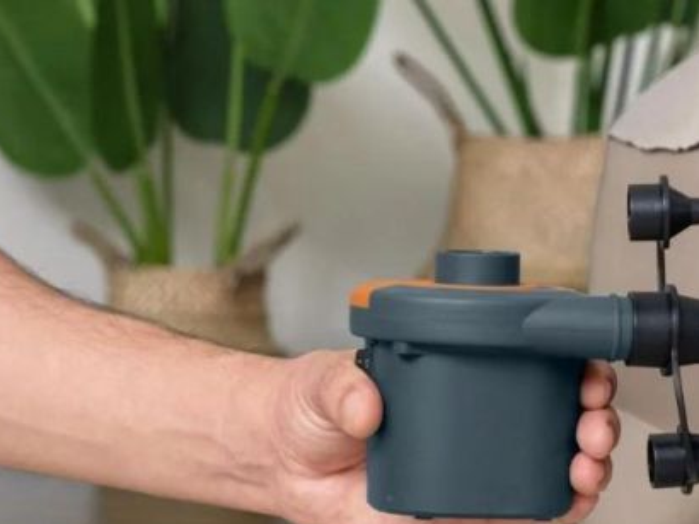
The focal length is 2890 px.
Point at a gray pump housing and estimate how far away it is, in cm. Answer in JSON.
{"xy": [479, 388], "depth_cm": 126.7}
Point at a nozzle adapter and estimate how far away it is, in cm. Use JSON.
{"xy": [677, 210], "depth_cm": 134.6}
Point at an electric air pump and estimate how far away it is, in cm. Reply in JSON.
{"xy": [541, 345], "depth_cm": 124.9}
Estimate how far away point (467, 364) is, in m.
1.27
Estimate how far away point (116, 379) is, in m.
1.54
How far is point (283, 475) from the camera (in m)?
1.49
